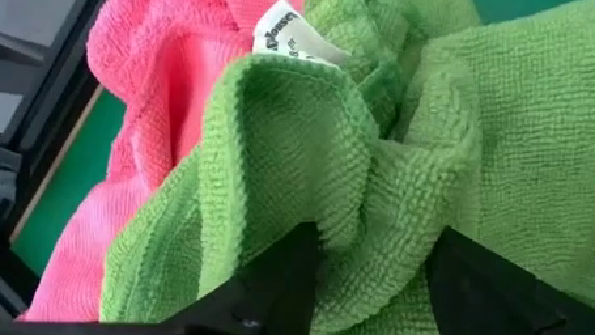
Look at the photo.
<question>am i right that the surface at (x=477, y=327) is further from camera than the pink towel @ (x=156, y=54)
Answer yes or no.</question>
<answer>no</answer>
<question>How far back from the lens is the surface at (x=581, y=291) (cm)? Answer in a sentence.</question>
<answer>The distance between the lens and the surface at (x=581, y=291) is 12.4 cm.</answer>
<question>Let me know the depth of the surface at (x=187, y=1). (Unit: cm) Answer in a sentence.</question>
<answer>Seen from the camera, the surface at (x=187, y=1) lies at a depth of 17.8 cm.</answer>
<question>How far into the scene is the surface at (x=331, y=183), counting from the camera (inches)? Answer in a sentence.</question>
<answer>From the viewpoint of this photo, the surface at (x=331, y=183) is 3.8 in away.</answer>
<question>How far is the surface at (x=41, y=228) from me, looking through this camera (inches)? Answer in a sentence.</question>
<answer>From where the picture was taken, the surface at (x=41, y=228) is about 10.1 in away.</answer>
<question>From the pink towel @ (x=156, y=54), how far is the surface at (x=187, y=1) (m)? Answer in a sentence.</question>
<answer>The distance of the pink towel @ (x=156, y=54) from the surface at (x=187, y=1) is about 0.025 m.</answer>
